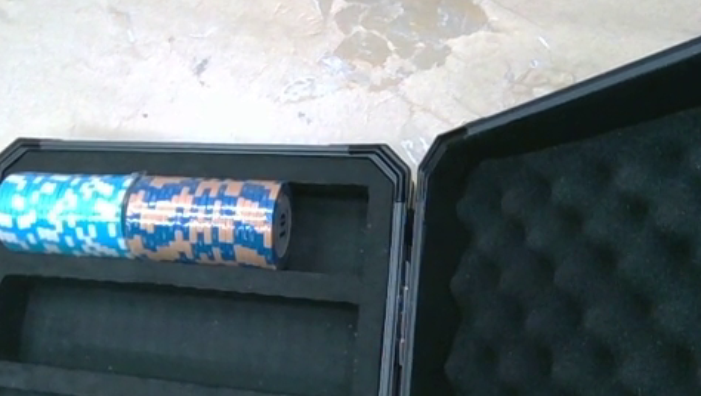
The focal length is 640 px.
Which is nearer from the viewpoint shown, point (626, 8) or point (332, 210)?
point (332, 210)

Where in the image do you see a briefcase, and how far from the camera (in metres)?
(198,149), 0.297 metres

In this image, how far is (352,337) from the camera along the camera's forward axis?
0.915 ft

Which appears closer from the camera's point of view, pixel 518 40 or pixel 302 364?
pixel 302 364

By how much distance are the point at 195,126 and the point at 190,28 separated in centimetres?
6.2

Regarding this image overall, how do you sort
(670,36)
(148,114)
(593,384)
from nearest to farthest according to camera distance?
(593,384)
(670,36)
(148,114)

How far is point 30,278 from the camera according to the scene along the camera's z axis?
0.301 meters

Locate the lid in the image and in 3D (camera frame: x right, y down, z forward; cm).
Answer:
(694, 275), at (9.8, 2.3, 18.8)

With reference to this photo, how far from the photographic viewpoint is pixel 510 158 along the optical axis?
0.256 m

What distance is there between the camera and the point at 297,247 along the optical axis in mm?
296

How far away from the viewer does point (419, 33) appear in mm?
355

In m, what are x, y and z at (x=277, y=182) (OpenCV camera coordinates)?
(-0.032, -0.006, 0.278)

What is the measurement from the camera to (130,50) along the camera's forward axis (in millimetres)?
383

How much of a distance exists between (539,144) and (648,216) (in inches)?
2.02

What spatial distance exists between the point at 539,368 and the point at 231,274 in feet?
0.430

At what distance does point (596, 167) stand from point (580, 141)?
0.013 meters

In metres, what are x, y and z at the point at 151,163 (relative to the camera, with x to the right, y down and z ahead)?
(-0.094, -0.016, 0.299)

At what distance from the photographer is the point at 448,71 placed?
345mm

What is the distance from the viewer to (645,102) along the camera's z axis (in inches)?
8.06
